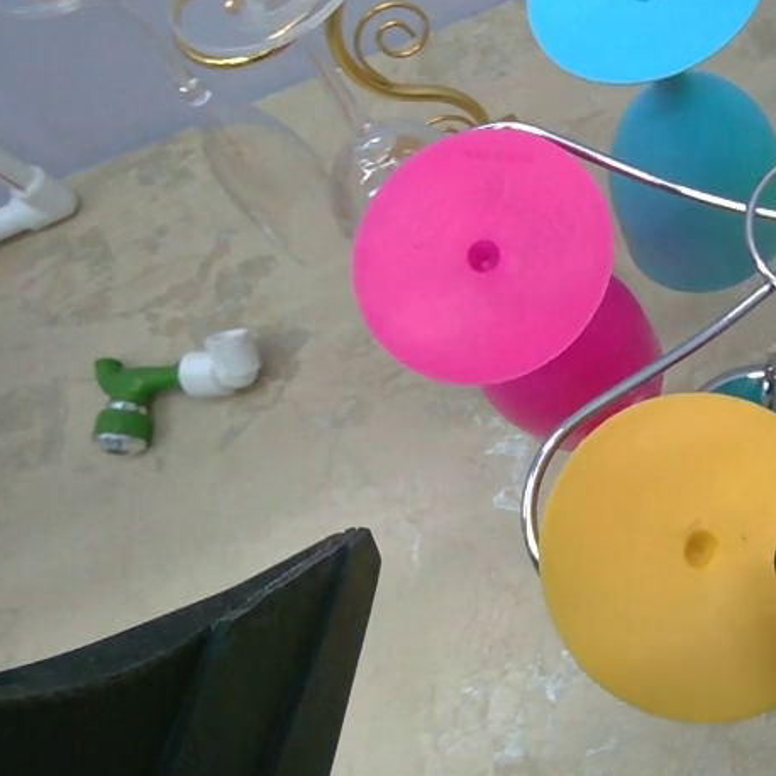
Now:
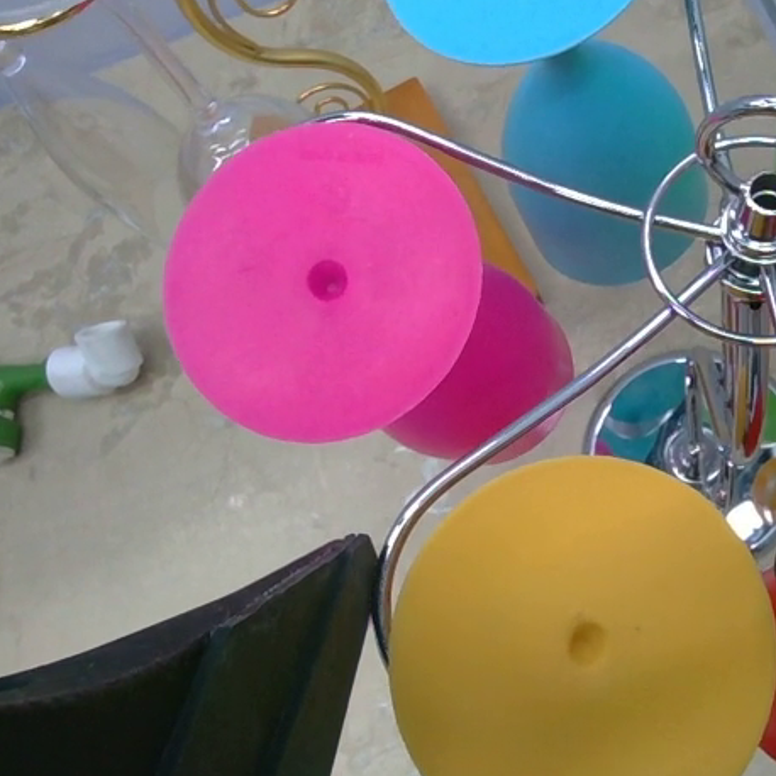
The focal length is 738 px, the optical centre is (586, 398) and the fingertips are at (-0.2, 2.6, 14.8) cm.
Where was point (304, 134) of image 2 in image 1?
[467, 139]
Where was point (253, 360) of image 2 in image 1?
[423, 318]
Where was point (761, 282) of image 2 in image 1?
out of view
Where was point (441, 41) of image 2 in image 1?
[581, 65]
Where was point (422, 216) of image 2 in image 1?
[565, 204]
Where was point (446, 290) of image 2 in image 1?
[584, 264]
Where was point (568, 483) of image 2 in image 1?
[686, 414]
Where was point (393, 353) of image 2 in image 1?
[540, 312]
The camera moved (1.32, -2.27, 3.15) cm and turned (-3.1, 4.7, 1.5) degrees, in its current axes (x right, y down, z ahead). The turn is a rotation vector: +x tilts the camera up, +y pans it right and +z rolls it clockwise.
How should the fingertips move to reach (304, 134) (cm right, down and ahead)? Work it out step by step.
In image 1: (467, 139)
Lens distortion: small
Without the rotation = (467, 139) rotated by (3.1, -4.7, -1.5) degrees = (393, 92)
Disparity in x = 393 - 304 = 89 px
Pixels from centre = 393 - 586 = -193 px
Depth = (focal length * move right - pixels from centre * move ahead) / disparity = (738 * 1.32 - (-193) * 3.15) / 89 = (974.16 - (-607.95)) / 89 = 1582.11 / 89 = 17.8 cm
Right of the camera = (x - centre x) * depth / focal length = (304 - 586) * 17.8 / 738 = -6.8 cm
Down from the camera = (y - centre y) * depth / focal length = (134 - 398) * 17.8 / 738 = -6.4 cm
Offset = (right, down, depth) - fingertips = (-6.8, -6.4, 17.8) - (-0.2, 2.6, 14.8) = (-6.6, -9.0, 3.0) cm
If I closed now, would that point be between the fingertips? no
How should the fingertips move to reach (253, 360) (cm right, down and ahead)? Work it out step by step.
In image 1: (423, 318)
Lens distortion: small
Without the rotation = (423, 318) rotated by (3.1, -4.7, -1.5) degrees = (354, 280)
Disparity in x = 354 - 253 = 101 px
Pixels from centre = 354 - 586 = -232 px
Depth = (focal length * move right - pixels from centre * move ahead) / disparity = (738 * 1.32 - (-232) * 3.15) / 101 = (974.16 - (-730.8)) / 101 = 1704.96 / 101 = 16.9 cm
Right of the camera = (x - centre x) * depth / focal length = (253 - 586) * 16.9 / 738 = -7.6 cm
Down from the camera = (y - centre y) * depth / focal length = (360 - 398) * 16.9 / 738 = -0.9 cm
Offset = (right, down, depth) - fingertips = (-7.6, -0.9, 16.9) - (-0.2, 2.6, 14.8) = (-7.4, -3.5, 2.1) cm
If I closed now, would that point be between the fingertips? no
